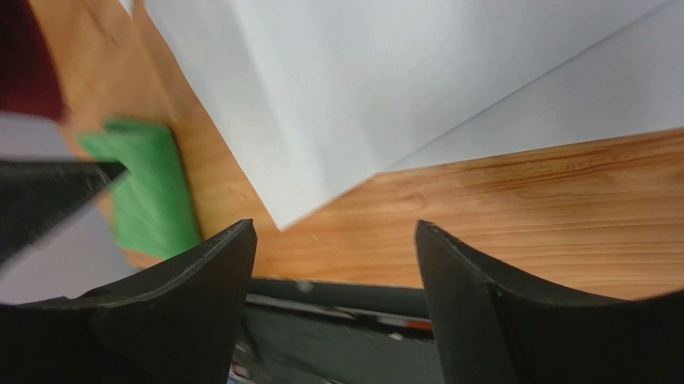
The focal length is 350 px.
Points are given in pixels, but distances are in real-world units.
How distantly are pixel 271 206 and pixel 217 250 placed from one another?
15.6 cm

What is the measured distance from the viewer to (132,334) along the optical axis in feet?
0.207

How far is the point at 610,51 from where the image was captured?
4.64 inches

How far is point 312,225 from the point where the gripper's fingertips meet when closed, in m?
0.095

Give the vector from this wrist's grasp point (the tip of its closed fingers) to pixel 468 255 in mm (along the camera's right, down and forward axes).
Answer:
(39, 2, -48)

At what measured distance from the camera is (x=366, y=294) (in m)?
0.238

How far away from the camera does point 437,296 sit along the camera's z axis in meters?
0.122

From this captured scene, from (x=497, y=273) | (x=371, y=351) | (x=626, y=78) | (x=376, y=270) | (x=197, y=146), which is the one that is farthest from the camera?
(x=197, y=146)

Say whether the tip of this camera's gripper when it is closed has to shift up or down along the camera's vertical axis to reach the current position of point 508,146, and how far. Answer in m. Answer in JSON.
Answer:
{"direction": "up", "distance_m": 0.036}

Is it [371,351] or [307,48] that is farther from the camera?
[371,351]

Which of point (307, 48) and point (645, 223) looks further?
point (307, 48)

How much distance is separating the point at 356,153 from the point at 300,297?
0.483 ft

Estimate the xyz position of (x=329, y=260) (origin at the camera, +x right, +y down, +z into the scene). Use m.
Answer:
(-0.006, 0.049, 0.246)

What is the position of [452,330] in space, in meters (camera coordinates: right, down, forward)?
(0.036, 0.044, 0.107)

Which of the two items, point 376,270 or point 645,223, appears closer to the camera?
point 645,223

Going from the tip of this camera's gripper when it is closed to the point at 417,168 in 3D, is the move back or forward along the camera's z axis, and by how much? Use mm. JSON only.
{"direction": "forward", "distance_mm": 29}

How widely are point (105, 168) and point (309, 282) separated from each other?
166 millimetres

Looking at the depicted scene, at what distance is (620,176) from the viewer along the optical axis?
0.129 m

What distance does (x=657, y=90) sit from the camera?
0.376 feet

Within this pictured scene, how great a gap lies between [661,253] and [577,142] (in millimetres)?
52

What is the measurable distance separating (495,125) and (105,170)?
241 mm

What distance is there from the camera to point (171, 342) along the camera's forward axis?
0.077m

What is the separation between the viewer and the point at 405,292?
0.216 metres

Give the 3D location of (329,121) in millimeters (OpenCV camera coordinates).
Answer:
(-4, -40, 202)

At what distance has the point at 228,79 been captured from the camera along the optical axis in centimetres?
24.0

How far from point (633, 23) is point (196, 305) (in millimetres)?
161

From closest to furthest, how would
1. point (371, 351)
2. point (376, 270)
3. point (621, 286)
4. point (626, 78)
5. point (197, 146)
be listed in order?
1. point (626, 78)
2. point (621, 286)
3. point (376, 270)
4. point (371, 351)
5. point (197, 146)
